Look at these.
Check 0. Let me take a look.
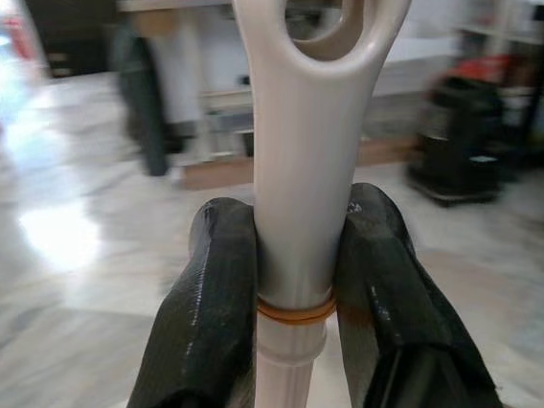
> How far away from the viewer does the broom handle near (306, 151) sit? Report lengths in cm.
7.0 cm
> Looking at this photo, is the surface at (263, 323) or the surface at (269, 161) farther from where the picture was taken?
The surface at (263, 323)
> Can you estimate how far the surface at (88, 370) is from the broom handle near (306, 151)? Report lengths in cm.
104.6 cm
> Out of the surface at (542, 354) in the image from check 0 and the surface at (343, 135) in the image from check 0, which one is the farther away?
The surface at (542, 354) in the image from check 0
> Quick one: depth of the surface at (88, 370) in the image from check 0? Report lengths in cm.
92.7 cm
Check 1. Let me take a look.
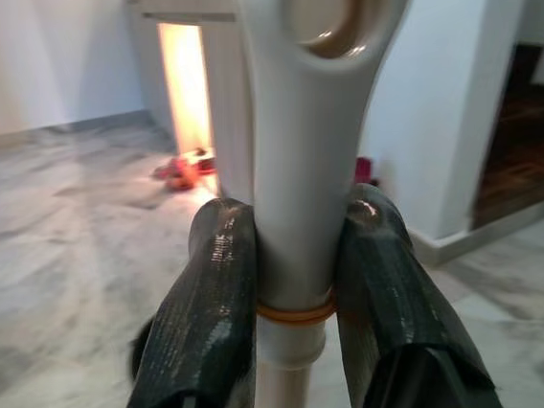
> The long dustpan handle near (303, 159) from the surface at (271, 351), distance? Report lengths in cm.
5.4 cm
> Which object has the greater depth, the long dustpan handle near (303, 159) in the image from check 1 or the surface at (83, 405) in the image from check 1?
The surface at (83, 405) in the image from check 1
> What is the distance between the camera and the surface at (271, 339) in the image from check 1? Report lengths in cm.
9.7 cm
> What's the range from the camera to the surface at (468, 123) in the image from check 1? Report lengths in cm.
107.1 cm
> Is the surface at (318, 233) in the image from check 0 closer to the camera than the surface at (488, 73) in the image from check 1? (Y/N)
Y
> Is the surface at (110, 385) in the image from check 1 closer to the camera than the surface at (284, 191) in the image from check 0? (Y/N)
N
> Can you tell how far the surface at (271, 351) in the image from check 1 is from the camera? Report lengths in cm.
10.0 cm
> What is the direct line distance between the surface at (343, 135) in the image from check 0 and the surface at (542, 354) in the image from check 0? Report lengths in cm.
110.1 cm
